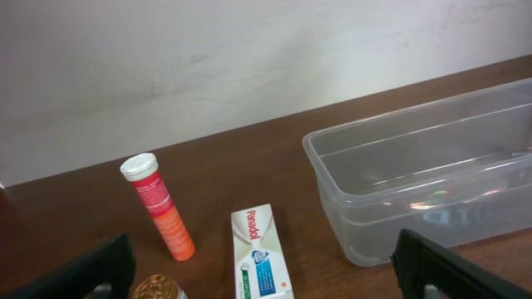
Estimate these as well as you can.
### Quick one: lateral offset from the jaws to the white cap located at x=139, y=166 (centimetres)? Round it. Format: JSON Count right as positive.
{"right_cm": -12}

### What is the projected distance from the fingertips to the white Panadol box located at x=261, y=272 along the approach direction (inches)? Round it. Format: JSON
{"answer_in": 4}

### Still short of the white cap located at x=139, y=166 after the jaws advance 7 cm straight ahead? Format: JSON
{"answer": true}

